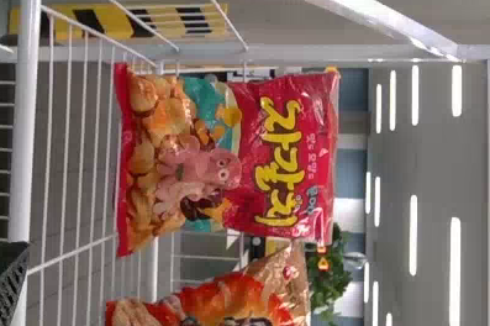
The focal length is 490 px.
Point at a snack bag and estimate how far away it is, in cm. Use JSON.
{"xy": [233, 154], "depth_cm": 43.8}
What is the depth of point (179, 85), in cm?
45.2
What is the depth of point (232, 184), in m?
0.433
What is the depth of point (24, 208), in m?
0.286
